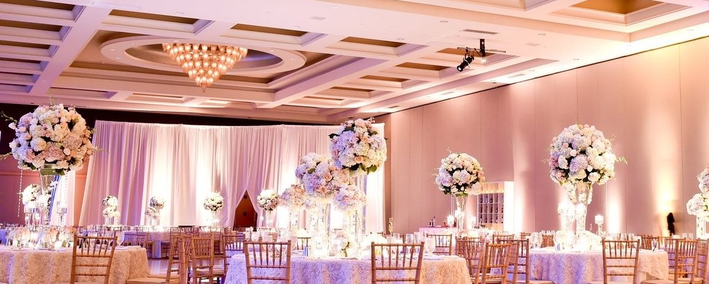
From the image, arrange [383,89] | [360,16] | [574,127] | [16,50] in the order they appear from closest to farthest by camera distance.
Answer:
1. [574,127]
2. [360,16]
3. [16,50]
4. [383,89]

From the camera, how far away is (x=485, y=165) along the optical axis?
1548cm

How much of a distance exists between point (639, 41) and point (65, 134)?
7.87m

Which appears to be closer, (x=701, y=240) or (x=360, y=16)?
(x=701, y=240)

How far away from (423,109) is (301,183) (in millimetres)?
11732

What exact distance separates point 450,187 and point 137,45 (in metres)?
5.44

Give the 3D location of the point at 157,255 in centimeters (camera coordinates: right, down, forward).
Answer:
(-378, 218, 1491)

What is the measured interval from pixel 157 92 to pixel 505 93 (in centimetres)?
697

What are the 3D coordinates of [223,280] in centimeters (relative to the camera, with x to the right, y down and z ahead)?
(-132, 139, 781)

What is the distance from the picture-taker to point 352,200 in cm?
579

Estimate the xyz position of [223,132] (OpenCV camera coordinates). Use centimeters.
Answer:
(-318, -23, 1892)

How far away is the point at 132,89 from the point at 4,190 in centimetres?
469

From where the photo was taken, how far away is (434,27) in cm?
1019

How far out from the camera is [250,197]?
18.5 m

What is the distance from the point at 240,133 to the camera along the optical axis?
62.0 feet

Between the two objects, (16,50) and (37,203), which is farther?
(16,50)

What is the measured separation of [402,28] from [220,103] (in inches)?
349

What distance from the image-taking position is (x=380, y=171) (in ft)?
60.8

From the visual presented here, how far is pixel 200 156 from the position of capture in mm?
18578

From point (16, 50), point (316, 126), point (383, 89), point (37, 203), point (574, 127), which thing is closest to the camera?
point (37, 203)

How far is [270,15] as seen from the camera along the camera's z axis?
9.68 meters

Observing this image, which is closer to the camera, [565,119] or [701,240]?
[701,240]

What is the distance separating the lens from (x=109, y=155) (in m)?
17.8
